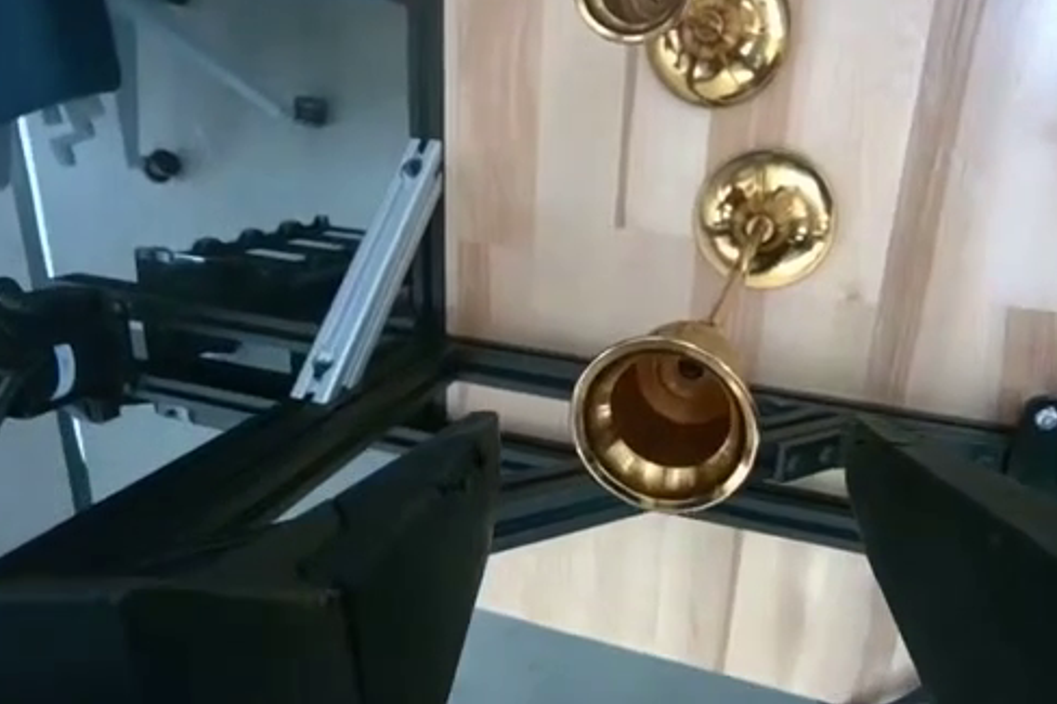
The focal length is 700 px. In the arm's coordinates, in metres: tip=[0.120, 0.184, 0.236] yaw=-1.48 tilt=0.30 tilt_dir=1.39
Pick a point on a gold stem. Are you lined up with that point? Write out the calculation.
Gold stem: pixel (754, 230)
Spot straight below the gripper: (698, 398)
Offset right in the image ~ -0.011 m (measured in the arm's xy plane; from this camera angle, the point appears right of the landing spot)
Offset up in the image ~ -0.001 m
Image right, in the arm's axes = (cos(yaw), sin(yaw)) = (cos(-1.48), sin(-1.48)) = (0.091, -0.996)
Image up, in the arm's axes = (-sin(yaw), cos(yaw)) = (0.996, 0.091)
Move = offset right * image right + offset up * image up = -0.011 * (0.091, -0.996) + (-0.001) * (0.996, 0.091) = (-0.002, 0.011) m
Target = tip + move = (0.120, 0.184) + (-0.002, 0.011) = (0.118, 0.195) m
Distance to move = sqrt((-0.002)**2 + 0.011**2) = 0.011 m
Lined up (within 0.02 m)? 0.011 < 0.02, so yes
